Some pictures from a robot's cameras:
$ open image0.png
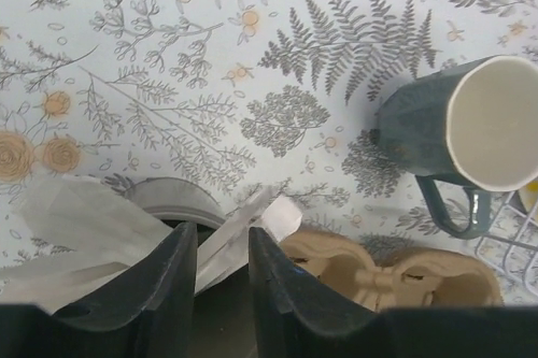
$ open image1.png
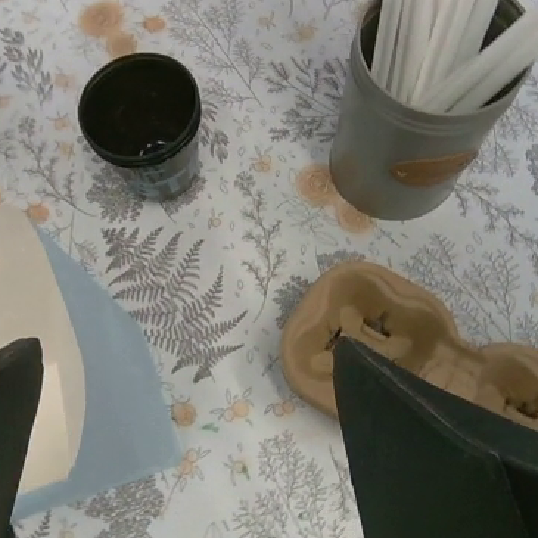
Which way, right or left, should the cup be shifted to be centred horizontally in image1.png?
right

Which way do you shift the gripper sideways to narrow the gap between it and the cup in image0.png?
right

